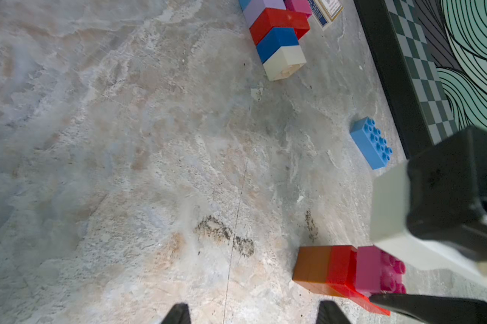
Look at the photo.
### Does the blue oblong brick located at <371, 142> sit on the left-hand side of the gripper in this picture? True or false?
false

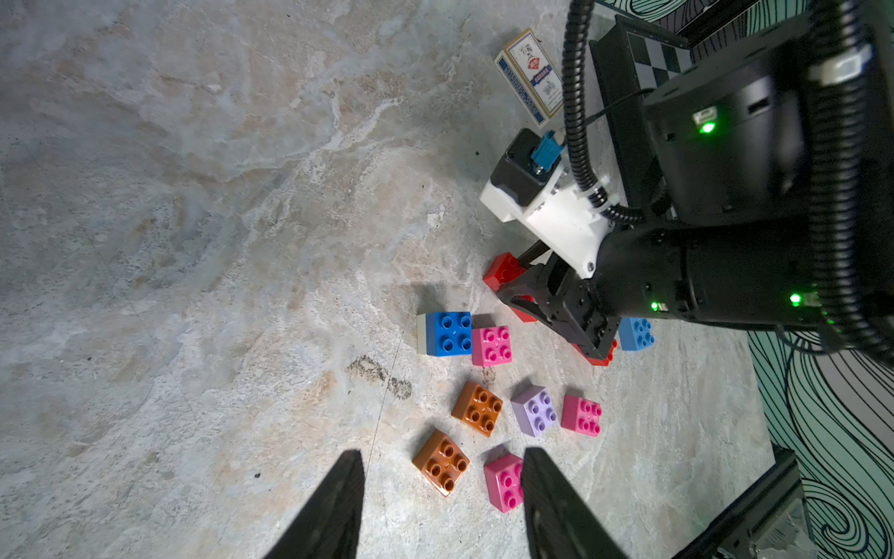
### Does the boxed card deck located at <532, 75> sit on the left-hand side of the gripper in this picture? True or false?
false

